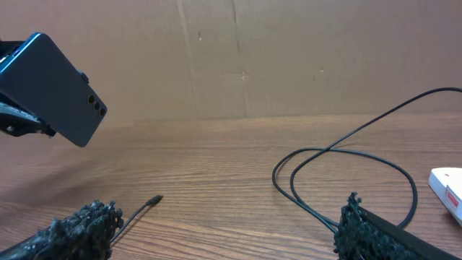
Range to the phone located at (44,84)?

Roughly 268 millimeters

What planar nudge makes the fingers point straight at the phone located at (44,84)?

Left: 215 millimeters, up: 7 millimeters

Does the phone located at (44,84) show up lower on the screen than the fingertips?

No

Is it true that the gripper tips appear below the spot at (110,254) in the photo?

No

